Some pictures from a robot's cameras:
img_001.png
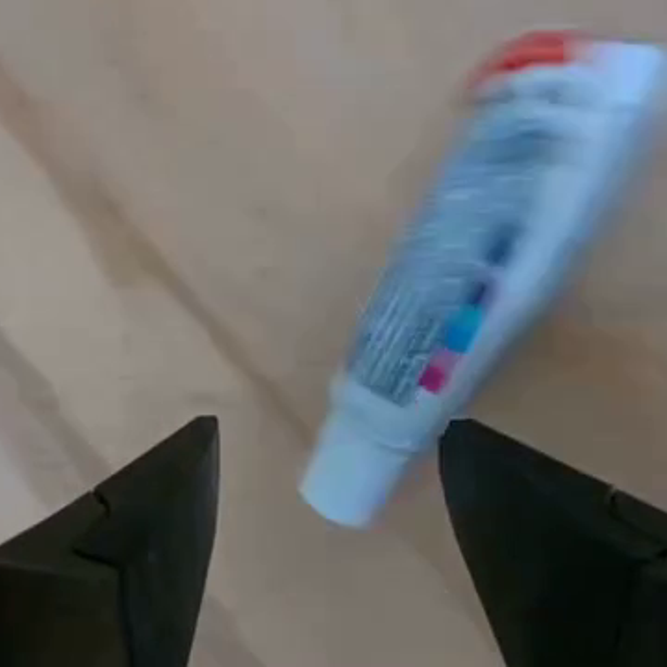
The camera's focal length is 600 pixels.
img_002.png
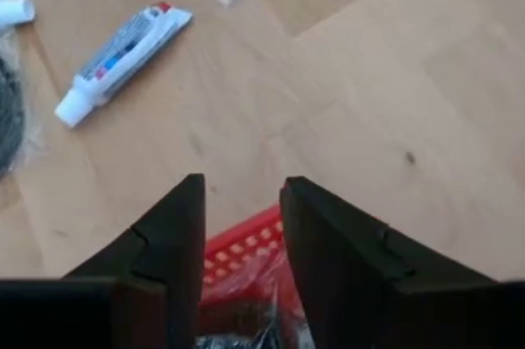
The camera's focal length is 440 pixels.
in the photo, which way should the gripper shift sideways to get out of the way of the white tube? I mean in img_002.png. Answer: right
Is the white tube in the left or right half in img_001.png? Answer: right
